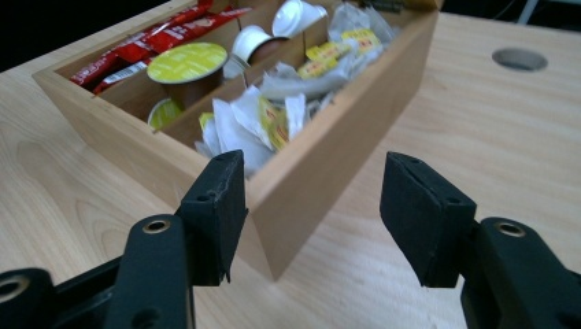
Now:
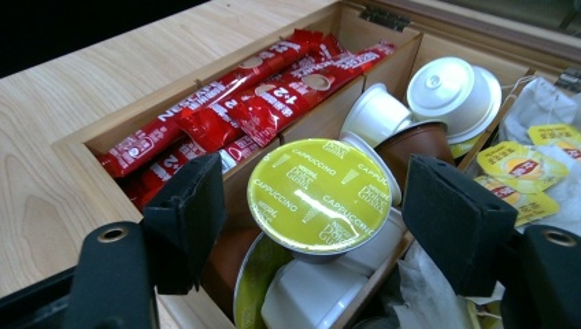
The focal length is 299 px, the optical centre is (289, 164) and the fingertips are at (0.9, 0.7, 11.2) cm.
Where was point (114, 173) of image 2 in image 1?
[77, 83]
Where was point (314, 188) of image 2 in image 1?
[184, 60]
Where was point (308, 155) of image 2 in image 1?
[184, 48]
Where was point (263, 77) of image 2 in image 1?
[171, 26]
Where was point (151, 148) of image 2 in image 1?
[97, 69]
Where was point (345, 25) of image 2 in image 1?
out of view
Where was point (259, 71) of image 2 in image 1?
[169, 24]
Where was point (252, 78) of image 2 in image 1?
[164, 28]
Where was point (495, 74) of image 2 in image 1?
[327, 8]
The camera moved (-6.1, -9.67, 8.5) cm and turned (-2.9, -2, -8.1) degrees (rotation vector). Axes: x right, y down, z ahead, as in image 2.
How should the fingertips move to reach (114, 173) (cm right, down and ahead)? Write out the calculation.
In image 1: (77, 83)
Lens distortion: small
Without the rotation = (77, 83) rotated by (2.9, 2, 8.1) degrees = (103, 40)
Disparity in y = 40 − 173 = -133 px
Pixels from centre = 40 − 164 = -124 px
Depth = (focal length × move down − pixels from centre × move ahead) / disparity = (299 × (-9.67) − (-124) × 8.5) / (-133) = (-2891.33 − (-1054)) / (-133) = -1837.33 / (-133) = 13.8 cm
Right of the camera = (x − centre x) × depth / focal length = (114 − 289) × 13.8 / 299 = -8.1 cm
Down from the camera = (y − centre y) × depth / focal length = (173 − 164) × 13.8 / 299 = 0.4 cm
Offset = (right, down, depth) − fingertips = (-8.1, 0.4, 13.8) − (0.9, 0.7, 11.2) = (-9.0, -0.3, 2.6) cm
Between the fingers? no
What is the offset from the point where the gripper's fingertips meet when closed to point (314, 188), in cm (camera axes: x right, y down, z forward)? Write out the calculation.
In image 1: (184, 60)
Lens distortion: small
Without the rotation = (184, 60) rotated by (2.9, 2, 8.1) degrees = (210, 31)
Disparity in y = 31 − 188 = -157 px
Pixels from centre = 31 − 164 = -133 px
Depth = (focal length × move down − pixels from centre × move ahead) / disparity = (299 × (-9.67) − (-133) × 8.5) / (-157) = (-2891.33 − (-1130.5)) / (-157) = -1760.83 / (-157) = 11.2 cm
Right of the camera = (x − centre x) × depth / focal length = (314 − 289) × 11.2 / 299 = 0.9 cm
Down from the camera = (y − centre y) × depth / focal length = (188 − 164) × 11.2 / 299 = 0.9 cm
Offset = (right, down, depth) − fingertips = (0.9, 0.9, 11.2) − (0.9, 0.7, 11.2) = (0.0, 0.2, 0.0) cm
Between the fingers? yes
